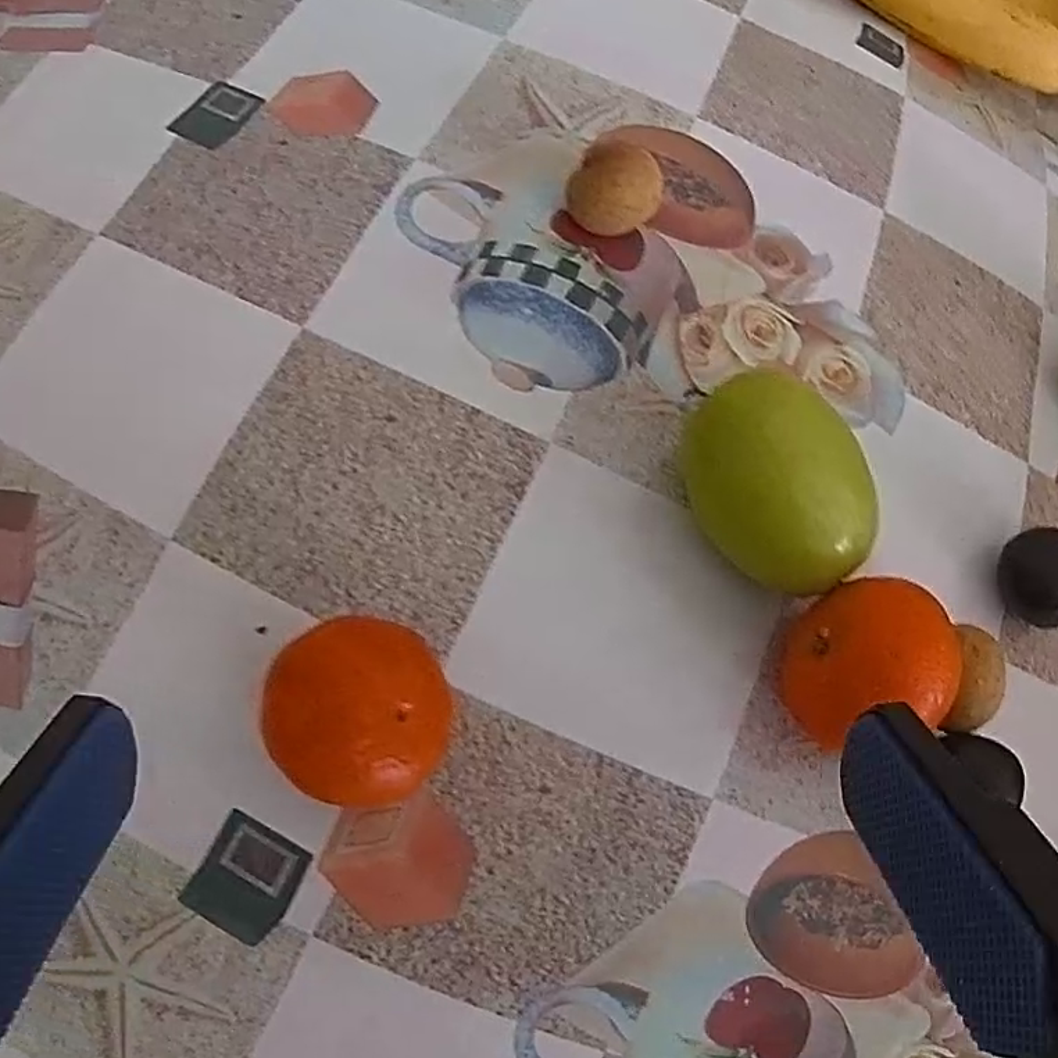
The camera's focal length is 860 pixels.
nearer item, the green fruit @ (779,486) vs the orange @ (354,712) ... The orange
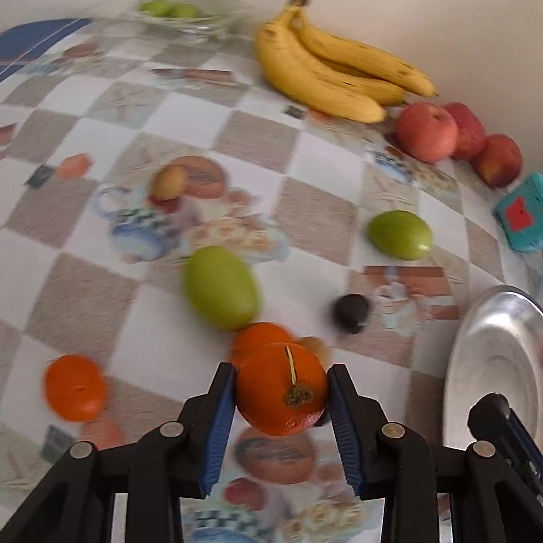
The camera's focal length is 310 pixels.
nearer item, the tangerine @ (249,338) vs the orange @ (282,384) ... The orange
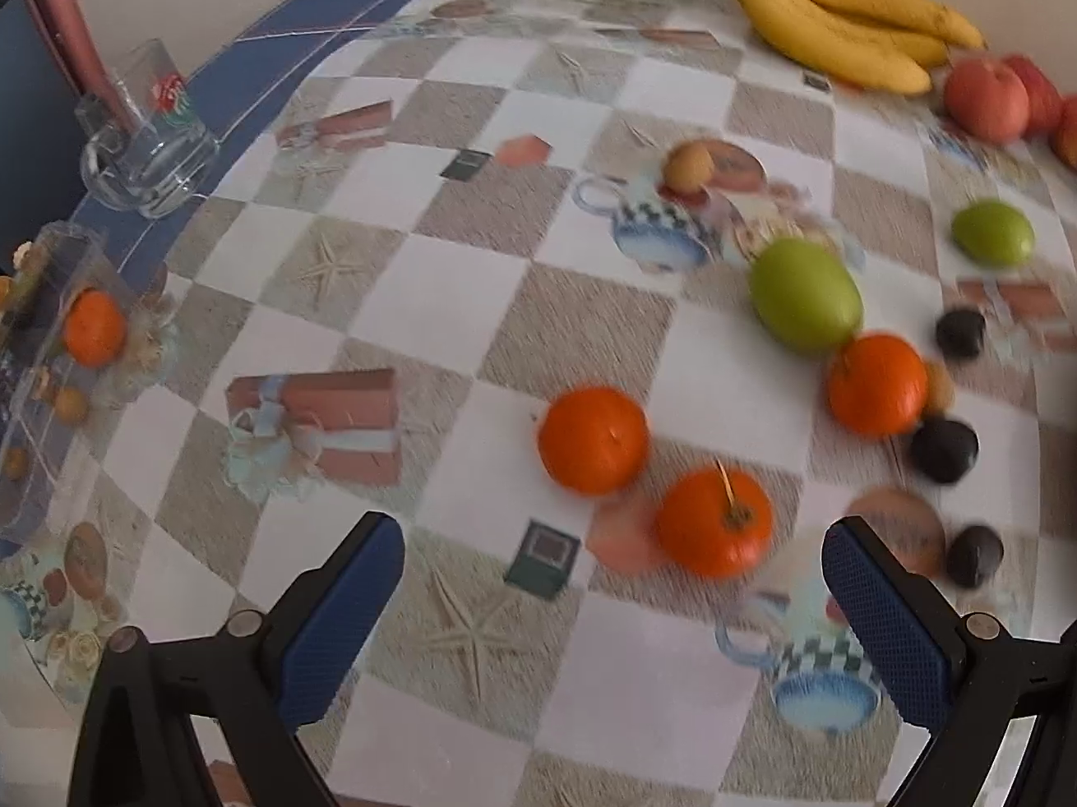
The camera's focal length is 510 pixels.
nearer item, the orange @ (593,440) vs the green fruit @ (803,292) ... The orange
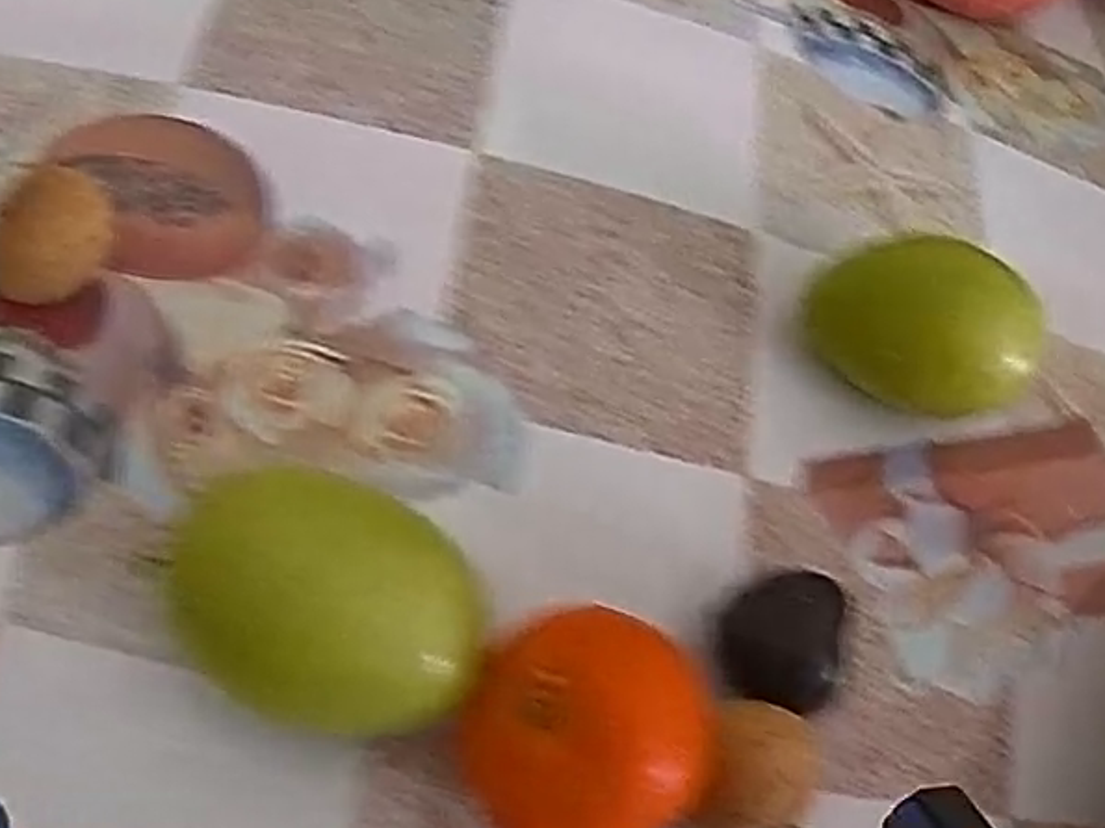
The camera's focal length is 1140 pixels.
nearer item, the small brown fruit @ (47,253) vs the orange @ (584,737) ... The orange
